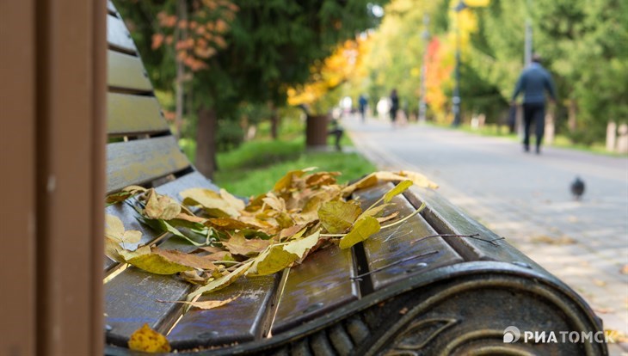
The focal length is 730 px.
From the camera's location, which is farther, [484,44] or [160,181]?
[484,44]

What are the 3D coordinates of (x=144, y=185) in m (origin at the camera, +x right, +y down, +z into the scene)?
(-0.67, 0.03, 2.87)

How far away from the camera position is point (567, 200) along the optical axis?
8.86 m

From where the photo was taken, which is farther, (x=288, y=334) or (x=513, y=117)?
(x=513, y=117)

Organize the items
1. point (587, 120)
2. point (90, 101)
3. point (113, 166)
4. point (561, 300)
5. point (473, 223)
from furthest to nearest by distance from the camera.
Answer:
point (587, 120), point (113, 166), point (473, 223), point (561, 300), point (90, 101)

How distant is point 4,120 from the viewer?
863mm

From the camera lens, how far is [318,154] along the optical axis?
1445 centimetres

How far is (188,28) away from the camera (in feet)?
37.6

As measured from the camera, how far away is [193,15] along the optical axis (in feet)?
36.7

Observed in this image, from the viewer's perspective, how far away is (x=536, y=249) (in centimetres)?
561

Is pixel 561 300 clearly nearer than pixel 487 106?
Yes

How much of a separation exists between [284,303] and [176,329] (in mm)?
226

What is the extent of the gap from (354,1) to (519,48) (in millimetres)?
19849

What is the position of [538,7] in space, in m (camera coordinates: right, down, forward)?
(7.68, -5.85, 25.03)

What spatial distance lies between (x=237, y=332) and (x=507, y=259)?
0.53m

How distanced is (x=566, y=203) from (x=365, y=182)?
6.37m

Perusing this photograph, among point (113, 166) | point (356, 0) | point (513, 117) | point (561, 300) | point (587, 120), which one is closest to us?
point (561, 300)

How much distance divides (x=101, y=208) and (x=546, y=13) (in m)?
25.8

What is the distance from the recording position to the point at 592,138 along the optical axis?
26031mm

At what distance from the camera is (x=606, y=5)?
23062mm

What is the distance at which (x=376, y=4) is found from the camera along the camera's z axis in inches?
502

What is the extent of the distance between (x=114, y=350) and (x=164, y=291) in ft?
1.37

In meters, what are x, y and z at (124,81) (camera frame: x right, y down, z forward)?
(-0.80, -0.41, 3.07)
